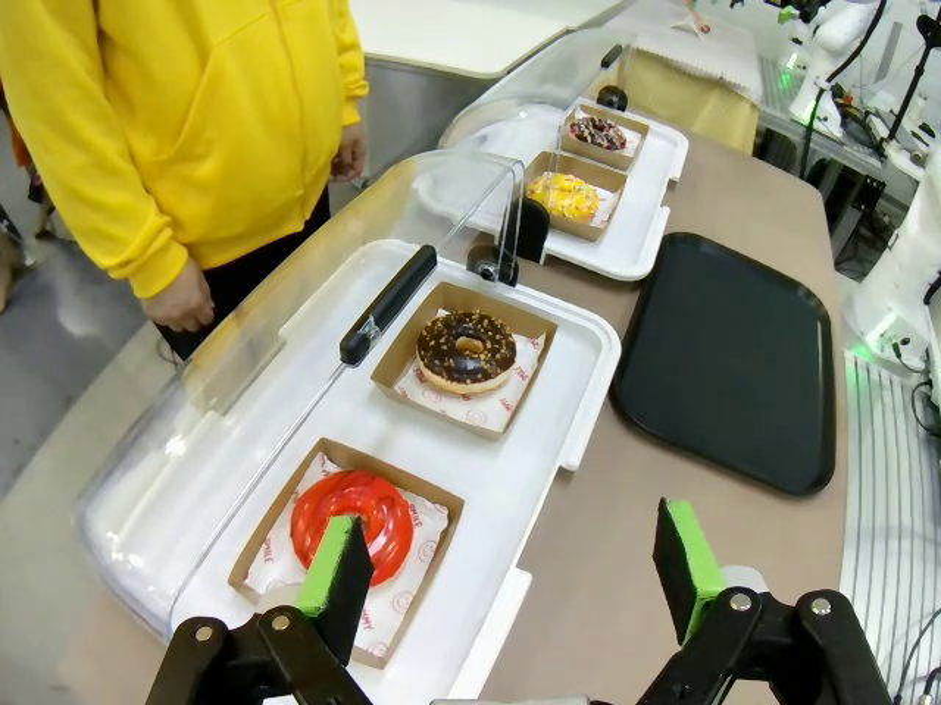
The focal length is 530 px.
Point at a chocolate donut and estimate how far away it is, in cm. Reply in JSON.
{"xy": [465, 345], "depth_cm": 50.0}
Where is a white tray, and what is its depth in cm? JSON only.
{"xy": [502, 478], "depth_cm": 44.6}
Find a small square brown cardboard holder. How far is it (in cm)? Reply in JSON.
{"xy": [350, 458], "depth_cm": 41.6}
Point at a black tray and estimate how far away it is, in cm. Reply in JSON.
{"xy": [724, 373], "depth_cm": 54.0}
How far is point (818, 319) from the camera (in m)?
0.615
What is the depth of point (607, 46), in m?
0.690
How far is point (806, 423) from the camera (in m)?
0.508
